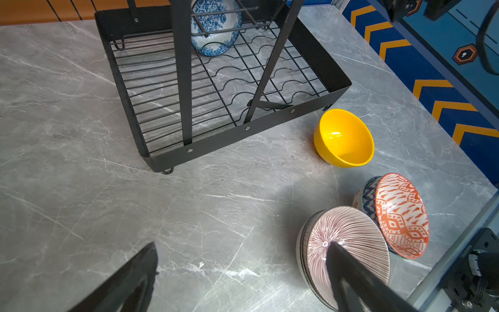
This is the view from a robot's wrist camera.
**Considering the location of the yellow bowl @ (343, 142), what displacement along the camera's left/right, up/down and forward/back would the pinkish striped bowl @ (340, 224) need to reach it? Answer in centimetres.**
right by 6.5 centimetres, up by 12.2 centimetres, forward by 10.3 centimetres

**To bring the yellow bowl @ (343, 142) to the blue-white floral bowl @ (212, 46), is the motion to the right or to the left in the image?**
left

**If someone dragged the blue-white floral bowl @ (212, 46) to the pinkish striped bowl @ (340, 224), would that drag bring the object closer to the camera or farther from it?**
closer

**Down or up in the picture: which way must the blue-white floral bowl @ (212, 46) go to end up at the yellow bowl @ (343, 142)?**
down

